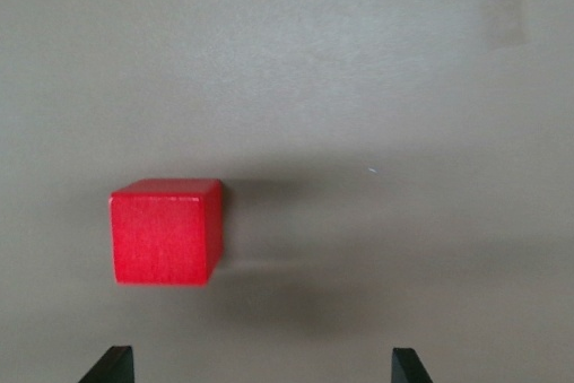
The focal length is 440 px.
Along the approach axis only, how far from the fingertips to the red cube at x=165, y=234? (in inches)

2.2 inches

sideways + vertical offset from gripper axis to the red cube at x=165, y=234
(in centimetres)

5.2 centimetres left; 3.7 centimetres up

